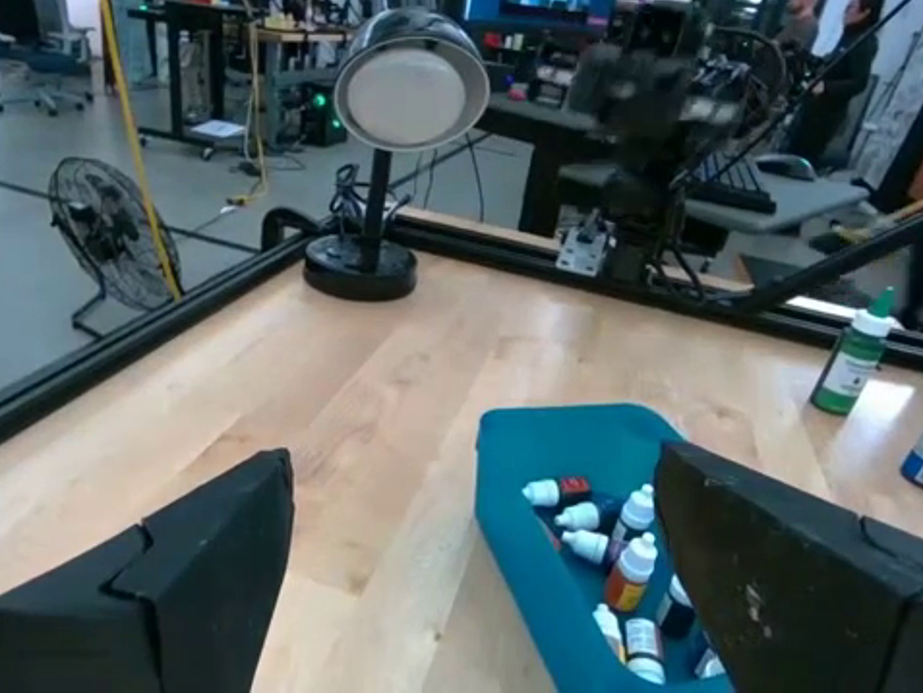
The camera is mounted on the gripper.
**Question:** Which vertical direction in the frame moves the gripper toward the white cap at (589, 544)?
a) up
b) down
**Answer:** b

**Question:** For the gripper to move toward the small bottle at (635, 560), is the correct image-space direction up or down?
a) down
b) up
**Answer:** a

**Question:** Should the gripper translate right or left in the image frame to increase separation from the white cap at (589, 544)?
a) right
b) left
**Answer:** b

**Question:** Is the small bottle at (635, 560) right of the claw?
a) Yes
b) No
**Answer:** a

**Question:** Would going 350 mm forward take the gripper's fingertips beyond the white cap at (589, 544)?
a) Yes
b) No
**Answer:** a

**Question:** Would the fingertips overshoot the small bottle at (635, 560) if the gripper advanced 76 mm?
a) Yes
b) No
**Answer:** b

